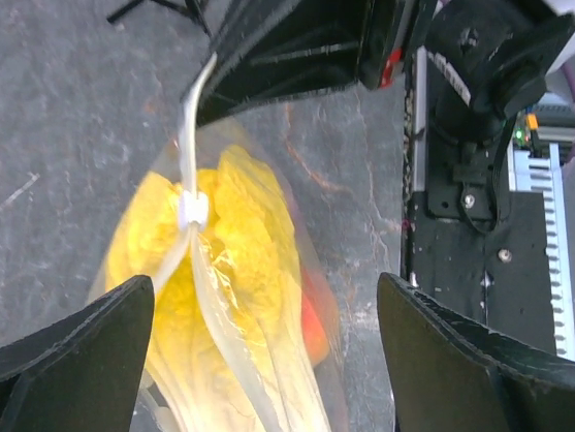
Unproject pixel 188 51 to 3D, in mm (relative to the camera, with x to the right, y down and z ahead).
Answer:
(-111, -184, 498)

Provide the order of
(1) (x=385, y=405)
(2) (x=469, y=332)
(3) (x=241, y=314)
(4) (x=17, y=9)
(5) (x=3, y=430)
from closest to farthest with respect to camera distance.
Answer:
1. (5) (x=3, y=430)
2. (2) (x=469, y=332)
3. (3) (x=241, y=314)
4. (1) (x=385, y=405)
5. (4) (x=17, y=9)

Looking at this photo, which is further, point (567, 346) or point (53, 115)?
point (53, 115)

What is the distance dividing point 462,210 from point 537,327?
4.32 inches

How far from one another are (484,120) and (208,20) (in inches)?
12.65

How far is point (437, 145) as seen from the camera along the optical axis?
420 millimetres

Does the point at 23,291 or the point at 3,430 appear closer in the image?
the point at 3,430

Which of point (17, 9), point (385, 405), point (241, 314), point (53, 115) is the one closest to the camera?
point (241, 314)

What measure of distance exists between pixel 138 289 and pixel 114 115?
0.394 m

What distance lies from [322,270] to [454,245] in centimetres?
11.6

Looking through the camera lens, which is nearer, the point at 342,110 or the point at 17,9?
the point at 342,110

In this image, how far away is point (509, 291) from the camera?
371mm

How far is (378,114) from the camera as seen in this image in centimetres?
44.9

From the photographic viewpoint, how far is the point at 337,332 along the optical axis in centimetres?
37.3

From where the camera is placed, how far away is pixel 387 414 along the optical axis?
0.347 m

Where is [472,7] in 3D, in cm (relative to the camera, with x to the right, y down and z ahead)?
(12.6, -14.2, 31.1)

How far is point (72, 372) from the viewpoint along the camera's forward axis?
8.5cm

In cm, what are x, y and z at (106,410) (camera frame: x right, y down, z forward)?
(-4.3, 4.6, 10.2)

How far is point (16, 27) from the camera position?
1.753 ft

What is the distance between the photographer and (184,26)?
0.512 m

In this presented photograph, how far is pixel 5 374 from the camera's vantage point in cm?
6.9

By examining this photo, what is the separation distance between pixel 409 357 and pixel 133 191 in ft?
1.235

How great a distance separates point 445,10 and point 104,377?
0.324 meters
